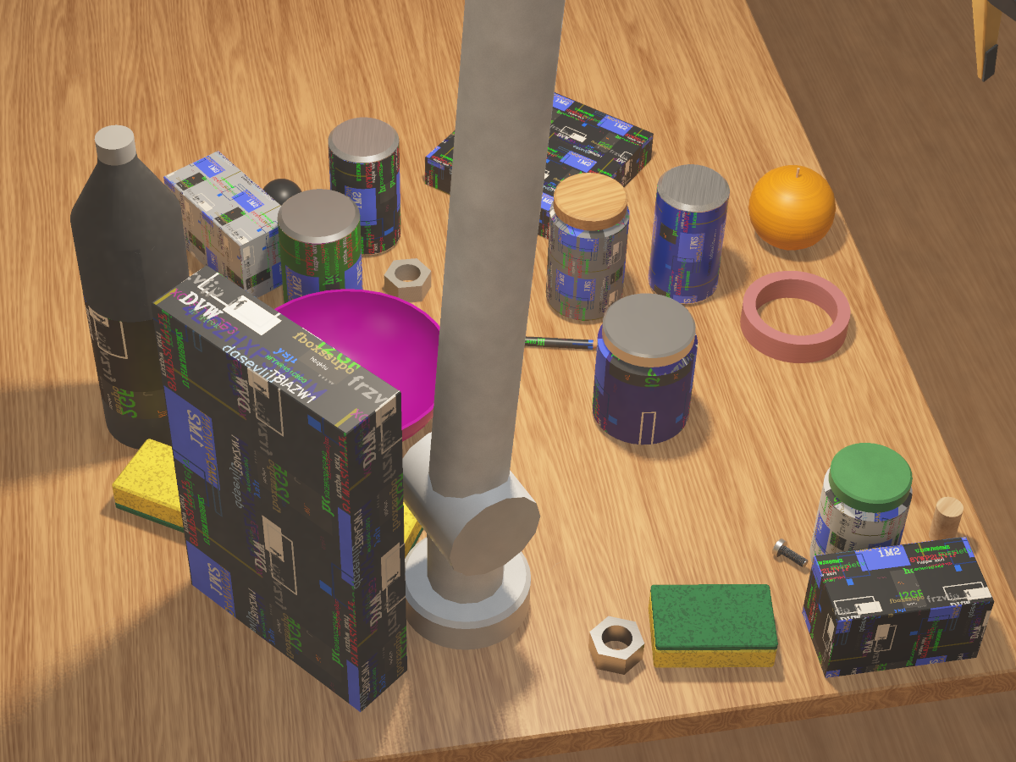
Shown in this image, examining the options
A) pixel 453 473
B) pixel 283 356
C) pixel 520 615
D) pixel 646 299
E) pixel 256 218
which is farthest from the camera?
pixel 256 218

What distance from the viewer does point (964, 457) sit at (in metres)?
2.78

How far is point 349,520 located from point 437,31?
3.026 feet

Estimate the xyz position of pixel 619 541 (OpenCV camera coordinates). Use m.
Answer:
(0.093, 0.135, 1.674)

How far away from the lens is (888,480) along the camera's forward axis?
62.14 inches

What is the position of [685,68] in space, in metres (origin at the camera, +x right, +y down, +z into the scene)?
(0.190, -0.335, 2.137)

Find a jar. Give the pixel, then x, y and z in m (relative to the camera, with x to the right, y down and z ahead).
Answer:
(644, 369), at (0.115, -0.010, 1.683)

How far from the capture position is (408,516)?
5.410 ft

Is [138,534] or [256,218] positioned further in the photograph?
[256,218]

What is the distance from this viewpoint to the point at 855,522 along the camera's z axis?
5.183ft

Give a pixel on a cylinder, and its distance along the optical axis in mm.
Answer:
(946, 519), 1655 mm

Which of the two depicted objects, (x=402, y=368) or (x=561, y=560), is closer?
(x=561, y=560)

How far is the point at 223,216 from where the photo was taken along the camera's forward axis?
1839mm

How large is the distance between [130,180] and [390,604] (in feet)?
1.27

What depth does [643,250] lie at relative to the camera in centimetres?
193.1

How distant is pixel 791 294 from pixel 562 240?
0.791 ft

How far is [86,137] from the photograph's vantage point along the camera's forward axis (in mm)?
2032

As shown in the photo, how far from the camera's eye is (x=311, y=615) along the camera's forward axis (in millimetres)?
1509

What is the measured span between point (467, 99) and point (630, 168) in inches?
29.35
